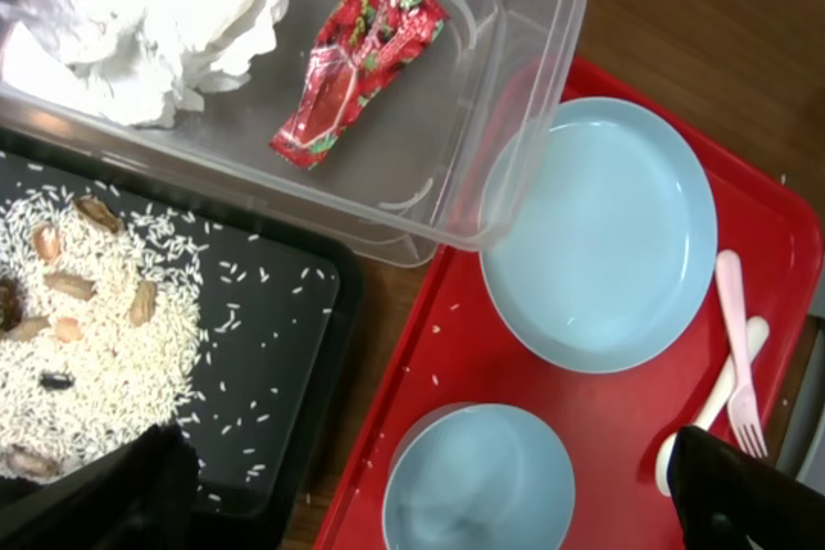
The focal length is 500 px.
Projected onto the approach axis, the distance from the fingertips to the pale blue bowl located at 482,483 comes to 0.168 m.
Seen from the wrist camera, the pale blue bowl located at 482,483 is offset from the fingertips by 0.033 m right.
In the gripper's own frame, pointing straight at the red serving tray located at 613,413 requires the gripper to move down.
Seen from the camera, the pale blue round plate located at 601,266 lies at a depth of 0.352 m.
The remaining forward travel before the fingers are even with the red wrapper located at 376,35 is 0.253 m.
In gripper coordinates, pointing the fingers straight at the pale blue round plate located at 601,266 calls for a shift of 0.119 m right and 0.076 m down.
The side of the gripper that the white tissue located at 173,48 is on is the left.
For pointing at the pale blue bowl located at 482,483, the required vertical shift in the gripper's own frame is down.
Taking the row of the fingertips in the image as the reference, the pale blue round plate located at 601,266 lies above it.
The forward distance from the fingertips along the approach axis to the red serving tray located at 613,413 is 0.210 m.
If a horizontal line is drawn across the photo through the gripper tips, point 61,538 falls below it.
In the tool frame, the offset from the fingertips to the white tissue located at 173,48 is 0.133 m left, 0.067 m up and 0.207 m forward.
